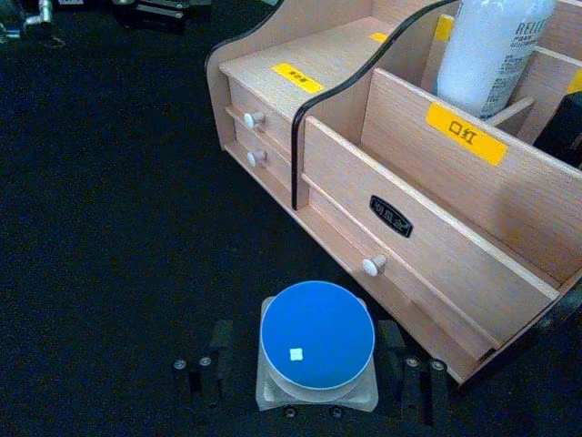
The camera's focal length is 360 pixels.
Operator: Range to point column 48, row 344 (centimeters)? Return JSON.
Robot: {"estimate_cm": 22}
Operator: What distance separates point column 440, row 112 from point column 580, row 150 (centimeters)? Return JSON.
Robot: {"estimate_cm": 7}
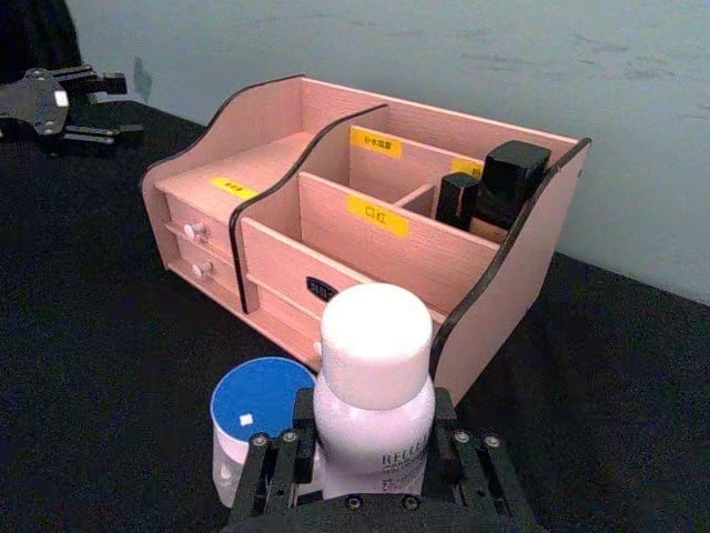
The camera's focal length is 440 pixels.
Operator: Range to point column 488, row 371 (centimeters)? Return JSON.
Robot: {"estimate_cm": 31}
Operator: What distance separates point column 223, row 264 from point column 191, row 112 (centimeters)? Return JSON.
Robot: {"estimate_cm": 50}
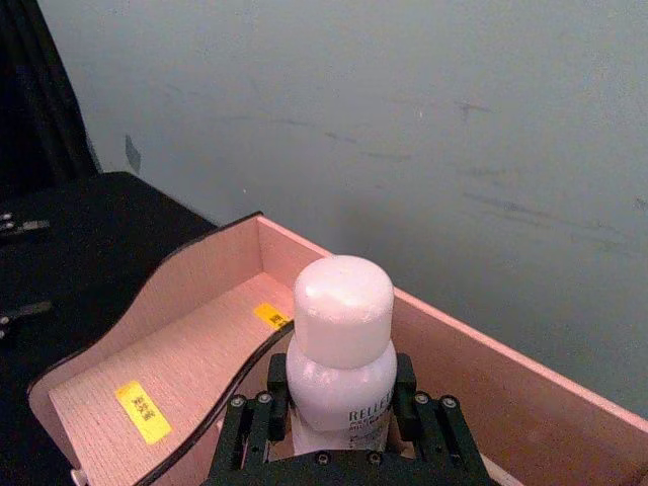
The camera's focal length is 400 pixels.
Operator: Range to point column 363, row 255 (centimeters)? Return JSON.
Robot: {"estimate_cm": 39}
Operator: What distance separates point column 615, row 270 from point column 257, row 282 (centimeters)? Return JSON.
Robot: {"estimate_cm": 25}
